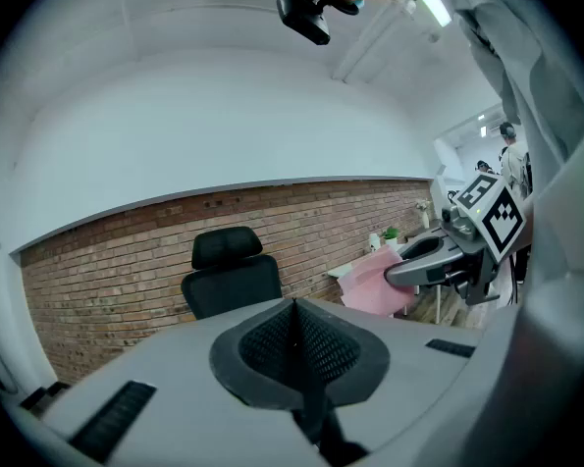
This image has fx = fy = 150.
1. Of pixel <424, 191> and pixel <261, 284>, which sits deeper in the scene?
pixel <424, 191>
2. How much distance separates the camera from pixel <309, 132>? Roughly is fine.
1155 millimeters
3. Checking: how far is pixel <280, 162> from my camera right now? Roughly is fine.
1047 millimeters
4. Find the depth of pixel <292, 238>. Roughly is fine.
1170 millimeters
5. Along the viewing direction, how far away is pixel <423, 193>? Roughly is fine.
2201 millimeters
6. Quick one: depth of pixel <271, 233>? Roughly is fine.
1116 millimeters
